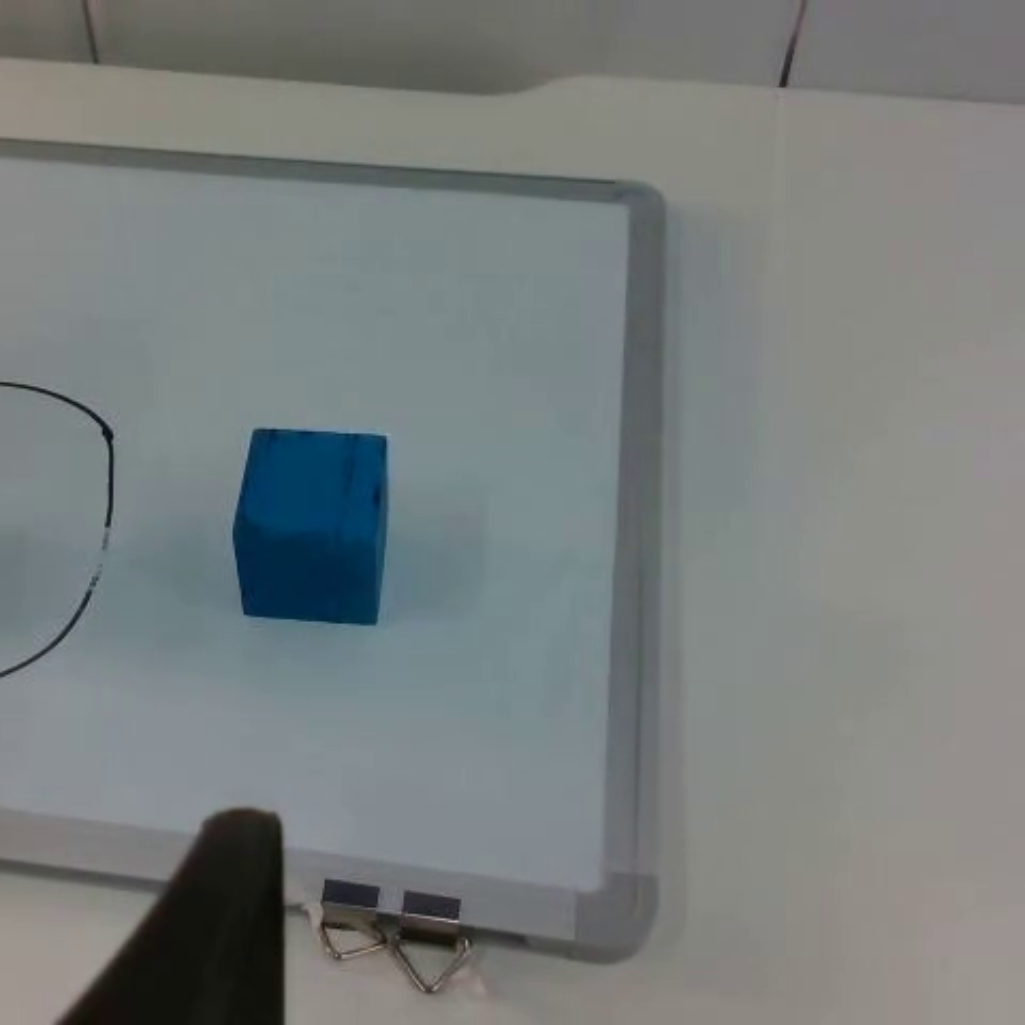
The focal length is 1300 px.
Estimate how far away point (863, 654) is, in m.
0.458
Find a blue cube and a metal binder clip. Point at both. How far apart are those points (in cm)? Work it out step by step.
Blue cube: pixel (310, 522), depth ~ 43.0 cm
Metal binder clip: pixel (349, 902), depth ~ 39.4 cm
Difference across the image ~ 11.6 cm
Depth difference = 43.0 - 39.4 = 3.6 cm
Total distance = sqrt(difference across the image**2 + depth difference**2) = sqrt(11.6**2 + 3.6**2) = 12.1 cm
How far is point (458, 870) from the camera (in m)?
0.405
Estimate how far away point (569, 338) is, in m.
0.564
